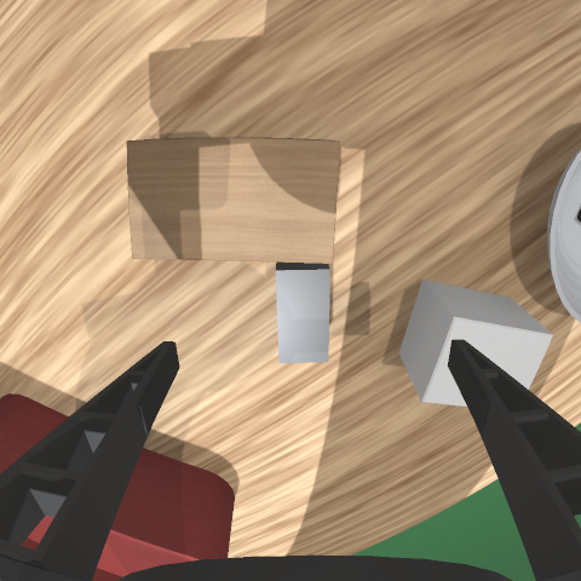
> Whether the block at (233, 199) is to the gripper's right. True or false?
False.
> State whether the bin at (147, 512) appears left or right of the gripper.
Left.
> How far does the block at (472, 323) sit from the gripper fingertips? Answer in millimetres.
About 79 millimetres.
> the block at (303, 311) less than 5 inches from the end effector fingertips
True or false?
True.
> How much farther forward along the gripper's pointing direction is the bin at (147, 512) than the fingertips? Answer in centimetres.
About 2.5 centimetres.
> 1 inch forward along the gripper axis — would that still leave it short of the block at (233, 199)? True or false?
True.
